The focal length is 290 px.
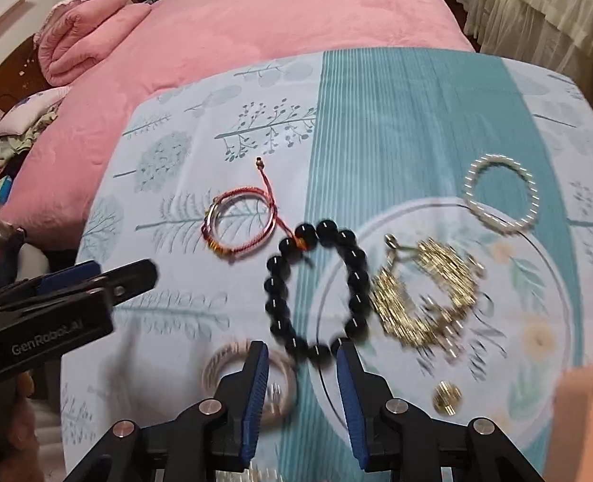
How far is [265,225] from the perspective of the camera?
0.22m

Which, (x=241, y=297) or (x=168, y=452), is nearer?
(x=168, y=452)

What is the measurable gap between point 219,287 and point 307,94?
0.21 metres

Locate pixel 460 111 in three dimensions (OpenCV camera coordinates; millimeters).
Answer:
(151, -128, 225)

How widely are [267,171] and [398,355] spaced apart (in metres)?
0.18

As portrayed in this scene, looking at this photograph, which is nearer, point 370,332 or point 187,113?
point 370,332

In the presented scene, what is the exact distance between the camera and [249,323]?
0.20 m

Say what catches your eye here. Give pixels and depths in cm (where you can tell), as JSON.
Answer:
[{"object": "white pearl bracelet", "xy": [501, 194]}, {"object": "watch", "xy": [290, 386], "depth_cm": 17.1}, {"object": "black bead bracelet", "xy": [316, 287]}, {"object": "pink bed", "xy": [241, 30]}, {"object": "red cord bracelet", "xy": [238, 225]}, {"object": "gold coin charm", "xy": [447, 398], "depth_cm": 14.4}]

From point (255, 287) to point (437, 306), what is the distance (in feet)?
0.41

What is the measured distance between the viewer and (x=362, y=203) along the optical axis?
21.0cm

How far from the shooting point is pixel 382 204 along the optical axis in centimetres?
20.6

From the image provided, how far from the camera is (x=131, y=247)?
10.03 inches

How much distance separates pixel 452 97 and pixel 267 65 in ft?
0.71

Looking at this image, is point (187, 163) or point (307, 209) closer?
point (307, 209)

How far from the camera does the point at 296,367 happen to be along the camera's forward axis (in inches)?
6.95

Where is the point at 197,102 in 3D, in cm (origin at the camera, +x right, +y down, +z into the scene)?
(-12.1, -17.7, 32.1)

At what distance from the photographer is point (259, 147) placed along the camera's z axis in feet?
0.85

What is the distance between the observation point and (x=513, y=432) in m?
0.12
